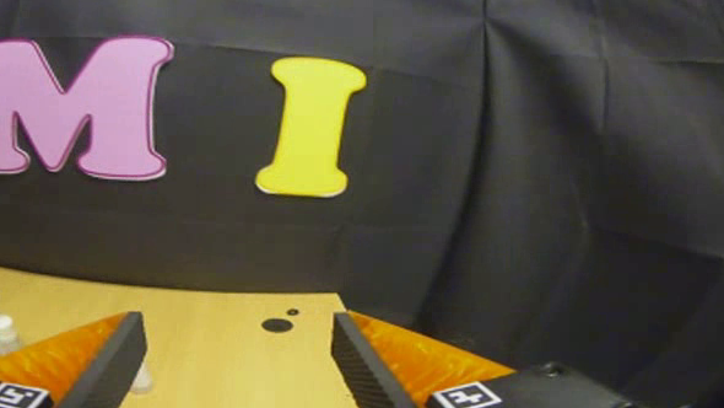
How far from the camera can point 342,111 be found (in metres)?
0.625

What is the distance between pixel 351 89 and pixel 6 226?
724 mm

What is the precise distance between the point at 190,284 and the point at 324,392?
1.173 ft

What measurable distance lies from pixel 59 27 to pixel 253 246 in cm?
57.3

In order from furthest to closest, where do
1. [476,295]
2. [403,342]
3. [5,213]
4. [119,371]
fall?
[476,295] > [5,213] > [403,342] > [119,371]

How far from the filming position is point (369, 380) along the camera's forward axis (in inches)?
4.09

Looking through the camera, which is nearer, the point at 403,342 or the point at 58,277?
the point at 403,342

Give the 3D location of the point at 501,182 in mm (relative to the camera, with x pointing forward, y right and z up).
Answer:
(722, 298, 46)

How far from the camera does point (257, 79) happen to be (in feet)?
1.815

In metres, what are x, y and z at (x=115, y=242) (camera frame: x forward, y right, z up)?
(0.557, -0.432, -0.084)

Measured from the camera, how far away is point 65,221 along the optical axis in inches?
19.92

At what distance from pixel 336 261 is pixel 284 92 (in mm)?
373

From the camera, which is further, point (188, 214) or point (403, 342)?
point (188, 214)

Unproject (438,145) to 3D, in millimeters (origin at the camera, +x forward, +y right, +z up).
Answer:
(719, 159, 126)

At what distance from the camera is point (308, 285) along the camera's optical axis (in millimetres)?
728

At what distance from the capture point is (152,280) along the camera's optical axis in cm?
61.0

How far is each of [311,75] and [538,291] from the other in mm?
626

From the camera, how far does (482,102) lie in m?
0.729

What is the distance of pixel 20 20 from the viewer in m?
0.342

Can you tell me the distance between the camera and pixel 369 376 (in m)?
0.105

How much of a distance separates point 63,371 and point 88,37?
606 millimetres

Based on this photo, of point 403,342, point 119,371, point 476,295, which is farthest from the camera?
point 476,295
